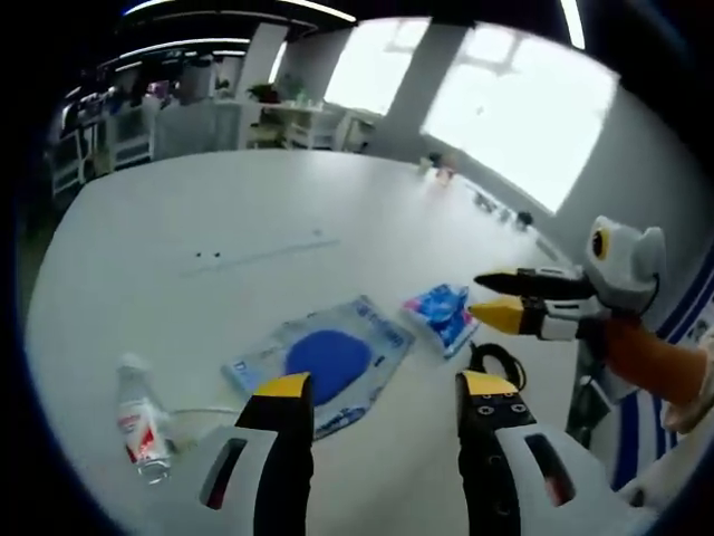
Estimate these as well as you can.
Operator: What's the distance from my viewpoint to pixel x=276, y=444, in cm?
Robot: ~5.2 centimeters
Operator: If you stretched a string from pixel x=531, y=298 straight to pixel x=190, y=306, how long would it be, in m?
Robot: ~0.380 meters
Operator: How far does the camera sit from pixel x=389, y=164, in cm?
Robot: ~108.1 centimeters
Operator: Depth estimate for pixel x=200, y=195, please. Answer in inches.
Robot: ~15.7 inches
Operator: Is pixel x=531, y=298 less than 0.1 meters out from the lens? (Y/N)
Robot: N
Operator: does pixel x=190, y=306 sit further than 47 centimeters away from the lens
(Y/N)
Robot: N
